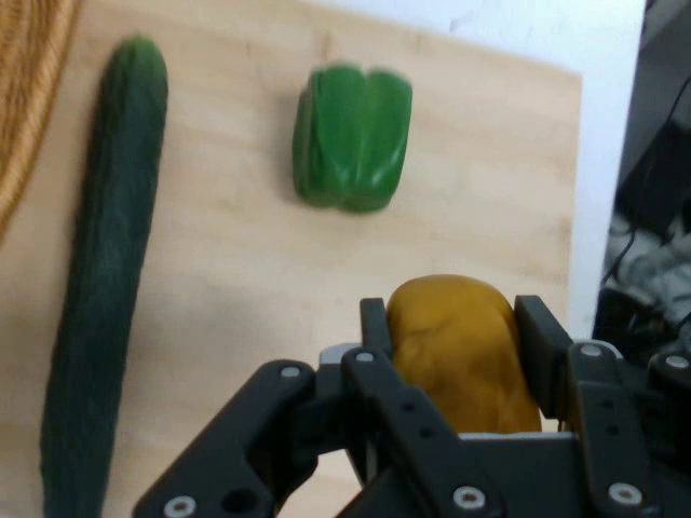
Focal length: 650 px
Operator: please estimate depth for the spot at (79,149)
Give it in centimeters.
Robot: 38.5 centimeters.
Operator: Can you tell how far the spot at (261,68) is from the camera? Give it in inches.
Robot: Depth: 16.8 inches.
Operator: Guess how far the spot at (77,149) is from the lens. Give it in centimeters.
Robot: 38.4 centimeters or so.
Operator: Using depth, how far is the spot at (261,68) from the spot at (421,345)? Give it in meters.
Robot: It's about 0.302 meters.
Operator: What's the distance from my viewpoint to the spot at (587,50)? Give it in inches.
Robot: I'd estimate 19.3 inches.
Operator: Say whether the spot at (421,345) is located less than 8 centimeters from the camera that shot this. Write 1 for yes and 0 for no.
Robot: 0
